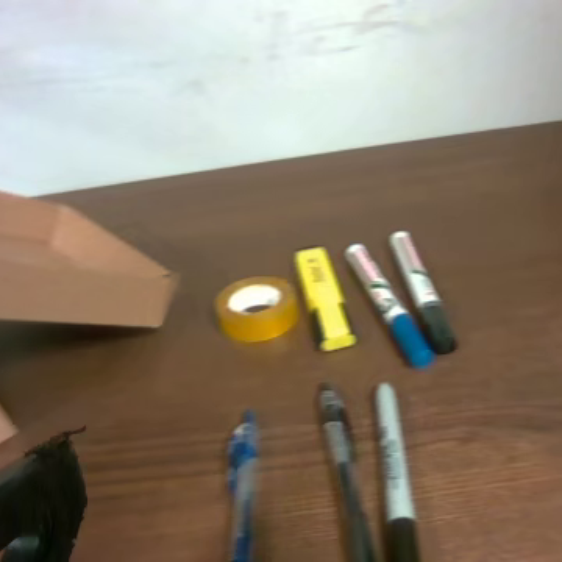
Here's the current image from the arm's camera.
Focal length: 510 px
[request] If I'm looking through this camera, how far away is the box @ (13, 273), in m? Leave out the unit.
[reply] 0.288
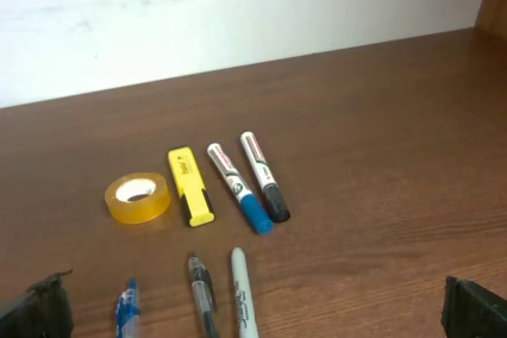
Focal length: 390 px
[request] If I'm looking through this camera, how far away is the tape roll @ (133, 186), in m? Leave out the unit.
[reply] 0.369
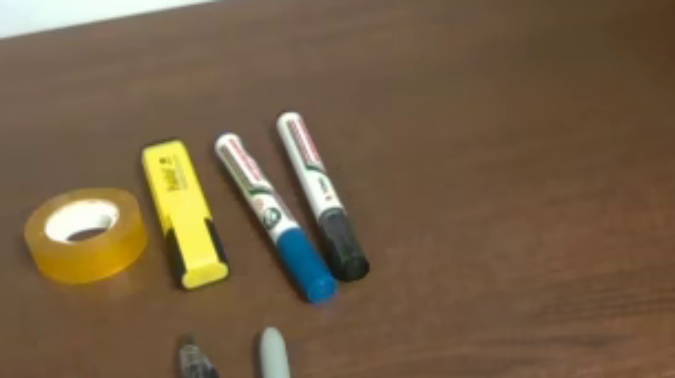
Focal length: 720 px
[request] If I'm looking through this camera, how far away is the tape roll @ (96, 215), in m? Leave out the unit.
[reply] 0.368
